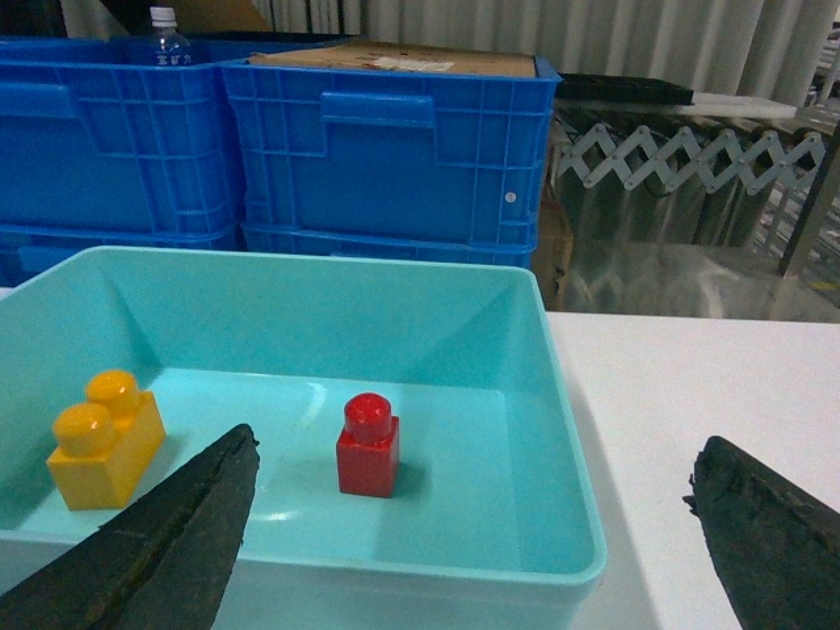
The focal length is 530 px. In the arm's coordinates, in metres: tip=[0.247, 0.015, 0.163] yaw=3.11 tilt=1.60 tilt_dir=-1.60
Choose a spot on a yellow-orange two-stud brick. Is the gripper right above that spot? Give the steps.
Yellow-orange two-stud brick: at (105, 439)
Spot straight below the gripper: below the image
Offset right in the image ≈ -0.180 m
Offset up in the image ≈ 0.133 m
Image right, in the arm's axes = (cos(yaw), sin(yaw)) = (cos(3.11), sin(3.11)) = (-1.000, 0.032)
Image up, in the arm's axes = (-sin(yaw), cos(yaw)) = (-0.032, -1.000)
Move = offset right × image right + offset up × image up = -0.180 × (-1.000, 0.032) + 0.133 × (-0.032, -1.000) = (0.176, -0.139) m
Goal = tip + move = (0.247, 0.015) + (0.176, -0.139) = (0.423, -0.124) m
Distance to move = √(0.176² + (-0.139)²) = 0.224 m
Lined up (within 0.02 m)? 0.224 ≥ 0.02, so no
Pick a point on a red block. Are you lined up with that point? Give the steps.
Red block: at (369, 446)
Spot straight below the gripper: below the image
Offset right in the image ≈ -0.043 m
Offset up in the image ≈ 0.143 m
Image right, in the arm's axes = (cos(yaw), sin(yaw)) = (cos(3.11), sin(3.11)) = (-1.000, 0.032)
Image up, in the arm's axes = (-sin(yaw), cos(yaw)) = (-0.032, -1.000)
Move = offset right × image right + offset up × image up = -0.043 × (-1.000, 0.032) + 0.143 × (-0.032, -1.000) = (0.038, -0.144) m
Goal = tip + move = (0.247, 0.015) + (0.038, -0.144) = (0.285, -0.129) m
Distance to move = √(0.038² + (-0.144)²) = 0.149 m
Lined up (within 0.02 m)? 0.149 ≥ 0.02, so no
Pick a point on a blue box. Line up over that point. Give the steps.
Blue box: at (563, 433)
Spot straight below the gripper: below the image
Offset right in the image ≈ 0.047 m
Offset up in the image ≈ 0.097 m
Image right, in the arm's axes = (cos(yaw), sin(yaw)) = (cos(3.11), sin(3.11)) = (-1.000, 0.032)
Image up, in the arm's axes = (-sin(yaw), cos(yaw)) = (-0.032, -1.000)
Move = offset right × image right + offset up × image up = 0.047 × (-1.000, 0.032) + 0.097 × (-0.032, -1.000) = (-0.050, -0.095) m
Goal = tip + move = (0.247, 0.015) + (-0.050, -0.095) = (0.197, -0.080) m
Distance to move = √((-0.050)² + (-0.095)²) = 0.107 m
Lined up before the move (within 0.02 m)? 0.107 ≥ 0.02, so no
